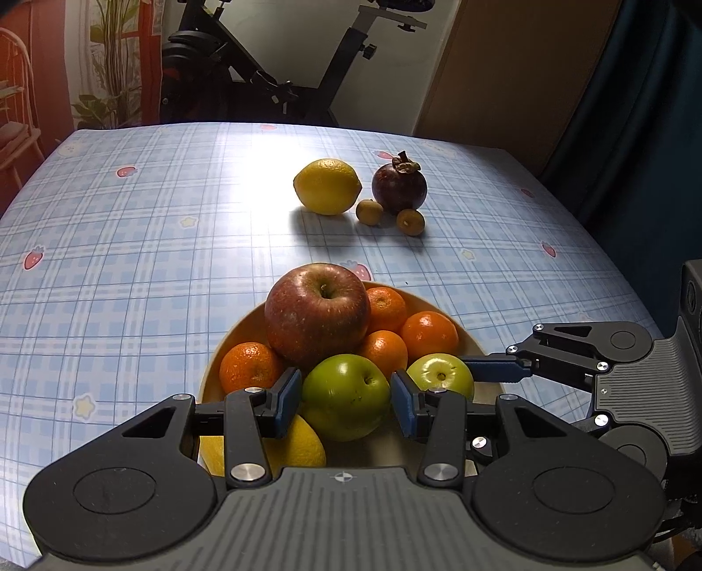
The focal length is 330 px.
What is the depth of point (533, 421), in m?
0.08
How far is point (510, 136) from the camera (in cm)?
59.5
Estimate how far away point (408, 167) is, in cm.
30.9
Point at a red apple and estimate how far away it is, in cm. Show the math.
Position in the image: (318, 308)
Endpoints: (266, 333), (366, 293)
Span in the image = √((366 − 266)² + (333 − 293)²) = 108 px
Actual span ≈ 6.0 cm
Distance = focal length × actual span ÷ span in the image = 330 × 6.0 ÷ 108 = 18.3 cm
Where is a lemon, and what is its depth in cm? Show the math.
Position in the image: (327, 185)
Endpoints: (300, 201), (355, 173)
Span in the image = √((355 − 300)² + (201 − 173)²) = 62 px
Actual span ≈ 5.7 cm
Distance = focal length × actual span ÷ span in the image = 330 × 5.7 ÷ 62 = 30.3 cm
